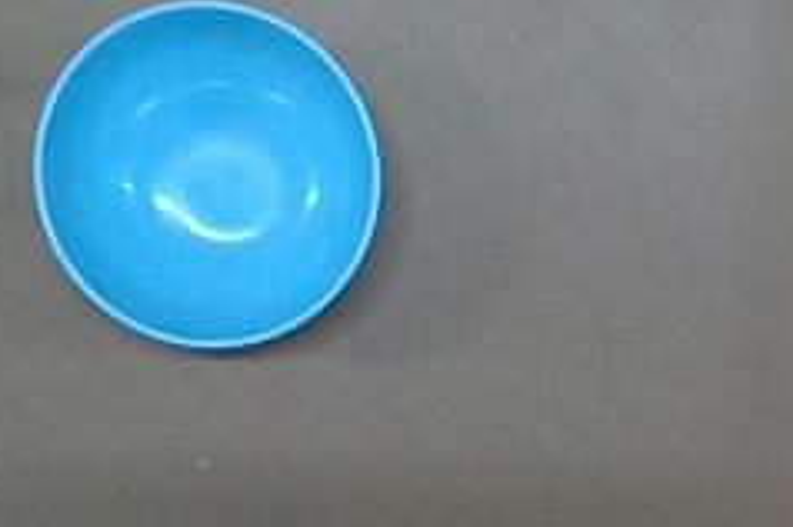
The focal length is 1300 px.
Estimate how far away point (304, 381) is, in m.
0.58
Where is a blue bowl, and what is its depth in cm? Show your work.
Location: (211, 175)
Endpoints: (83, 50), (333, 300)
Span in the image = √((333 - 83)² + (300 - 50)²) = 354 px
True span ≈ 13.6 cm
Distance from the camera = focal length × true span / span in the image = 1300 × 13.6 / 354 = 49.9 cm
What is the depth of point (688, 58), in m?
0.56
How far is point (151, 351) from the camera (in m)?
0.57
